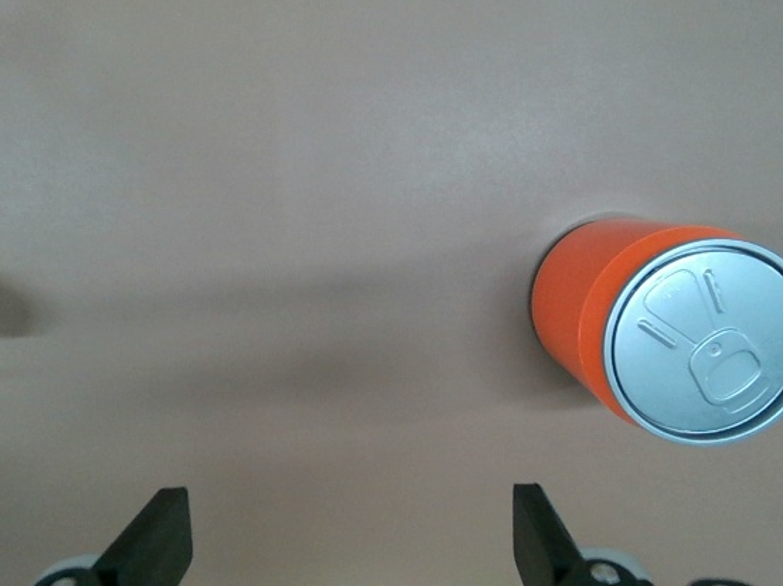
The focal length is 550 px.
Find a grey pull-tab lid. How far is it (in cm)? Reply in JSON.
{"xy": [714, 327], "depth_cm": 42.1}
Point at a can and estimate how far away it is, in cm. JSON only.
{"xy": [686, 326], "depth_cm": 42.1}
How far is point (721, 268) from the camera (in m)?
0.412
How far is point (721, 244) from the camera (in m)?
0.408
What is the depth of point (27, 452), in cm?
66.2
